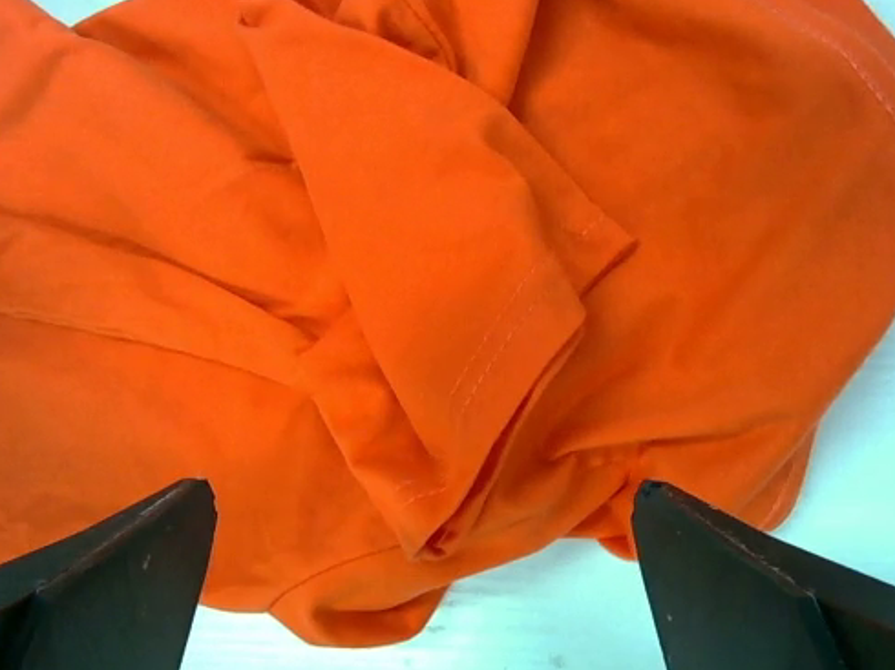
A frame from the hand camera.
**Question:** Distance of the orange-red cloth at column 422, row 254 from the gripper fingertips in millimetres?
**Answer:** around 91 mm

